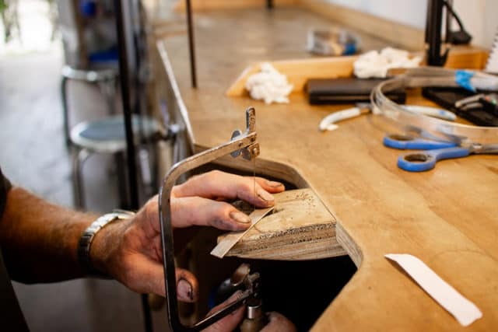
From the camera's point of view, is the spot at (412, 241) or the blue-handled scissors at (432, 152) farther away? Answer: It's the blue-handled scissors at (432, 152).
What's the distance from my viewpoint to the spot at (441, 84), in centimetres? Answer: 121.4cm or so.
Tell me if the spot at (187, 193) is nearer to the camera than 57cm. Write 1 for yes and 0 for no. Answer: 0
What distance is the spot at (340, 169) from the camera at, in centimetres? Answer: The camera is 98.0cm from the spot at (340, 169).
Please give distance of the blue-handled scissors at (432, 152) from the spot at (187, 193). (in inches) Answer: Looks like 11.7in.
